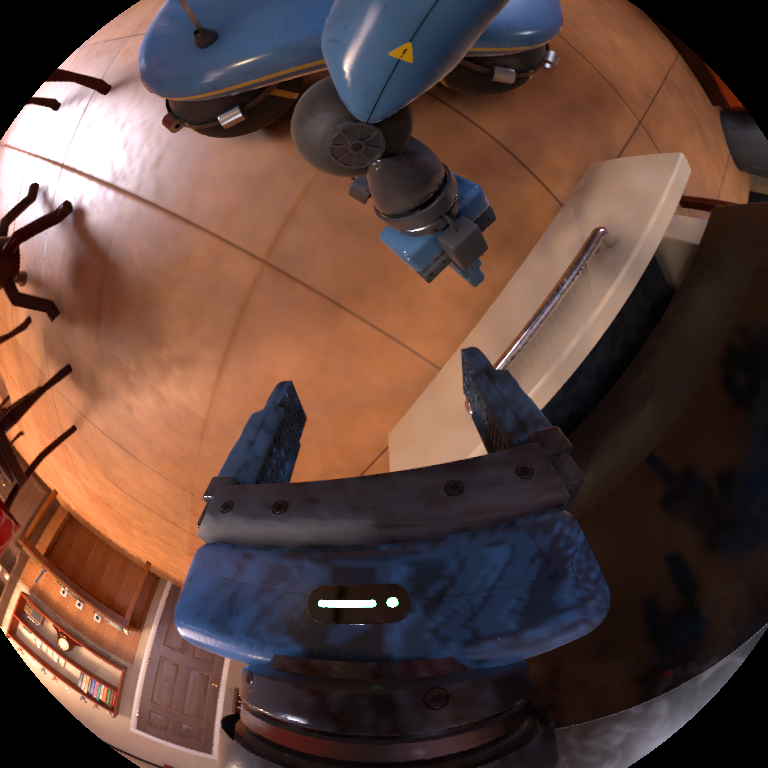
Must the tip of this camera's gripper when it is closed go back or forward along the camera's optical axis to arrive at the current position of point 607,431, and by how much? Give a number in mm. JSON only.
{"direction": "forward", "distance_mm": 93}

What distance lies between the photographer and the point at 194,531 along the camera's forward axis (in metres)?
1.000

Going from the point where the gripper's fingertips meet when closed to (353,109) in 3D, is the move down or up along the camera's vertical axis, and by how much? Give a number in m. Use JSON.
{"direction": "up", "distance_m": 0.133}

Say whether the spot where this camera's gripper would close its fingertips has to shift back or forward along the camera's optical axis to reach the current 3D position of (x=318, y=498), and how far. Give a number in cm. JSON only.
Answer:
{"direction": "back", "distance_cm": 9.1}

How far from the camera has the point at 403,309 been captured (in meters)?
0.519

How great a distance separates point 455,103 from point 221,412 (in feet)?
2.894

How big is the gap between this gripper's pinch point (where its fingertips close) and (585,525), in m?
0.258

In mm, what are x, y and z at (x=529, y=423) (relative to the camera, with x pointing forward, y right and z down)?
(82, 49, 13)

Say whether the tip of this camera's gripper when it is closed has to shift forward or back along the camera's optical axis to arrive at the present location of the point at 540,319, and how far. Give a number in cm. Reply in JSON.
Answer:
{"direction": "forward", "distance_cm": 12.8}

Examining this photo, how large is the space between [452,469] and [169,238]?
681mm

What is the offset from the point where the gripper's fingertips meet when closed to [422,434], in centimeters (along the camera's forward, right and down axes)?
(31.7, 7.0, 8.7)

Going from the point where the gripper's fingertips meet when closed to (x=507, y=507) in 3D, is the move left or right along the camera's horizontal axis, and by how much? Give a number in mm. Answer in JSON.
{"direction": "right", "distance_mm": 29}

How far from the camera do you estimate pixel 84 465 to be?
2.689ft

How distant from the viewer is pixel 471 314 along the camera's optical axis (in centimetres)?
52.5

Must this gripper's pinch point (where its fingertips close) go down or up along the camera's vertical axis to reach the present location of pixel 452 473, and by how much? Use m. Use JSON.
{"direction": "down", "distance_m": 0.021}

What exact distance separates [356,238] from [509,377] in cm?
44.0

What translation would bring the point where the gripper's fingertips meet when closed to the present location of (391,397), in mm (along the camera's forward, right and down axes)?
(466, 20, 30)

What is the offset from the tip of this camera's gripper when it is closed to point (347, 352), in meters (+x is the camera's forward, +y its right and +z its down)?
(0.408, -0.073, -0.066)

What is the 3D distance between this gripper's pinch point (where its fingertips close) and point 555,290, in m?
0.261

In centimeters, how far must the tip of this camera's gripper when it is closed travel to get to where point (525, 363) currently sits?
24.8
